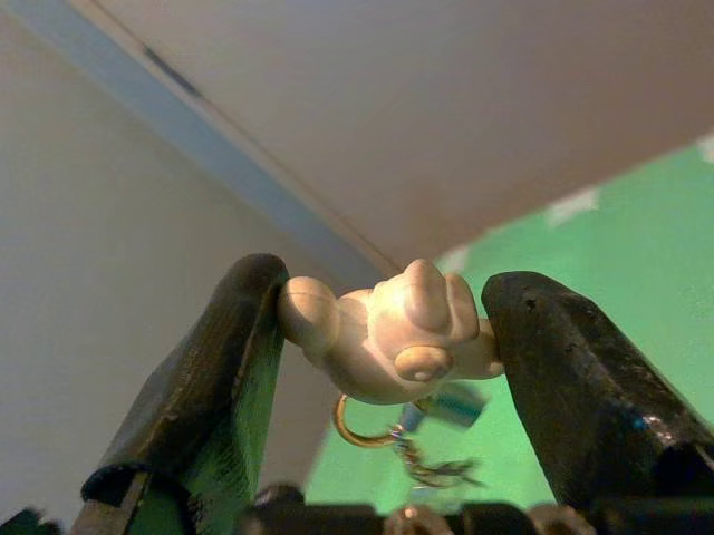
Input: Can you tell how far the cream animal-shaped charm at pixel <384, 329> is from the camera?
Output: From the lens, the cream animal-shaped charm at pixel <384, 329> is about 92 mm away.
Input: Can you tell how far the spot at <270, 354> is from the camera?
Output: From the lens, the spot at <270, 354> is about 84 mm away.
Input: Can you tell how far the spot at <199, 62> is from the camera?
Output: From the lens, the spot at <199, 62> is about 828 mm away.
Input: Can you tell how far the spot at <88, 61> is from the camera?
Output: From the lens, the spot at <88, 61> is about 865 mm away.
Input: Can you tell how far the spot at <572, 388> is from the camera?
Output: From the lens, the spot at <572, 388> is about 66 mm away.
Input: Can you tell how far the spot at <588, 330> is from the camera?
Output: From the lens, the spot at <588, 330> is about 68 mm away.
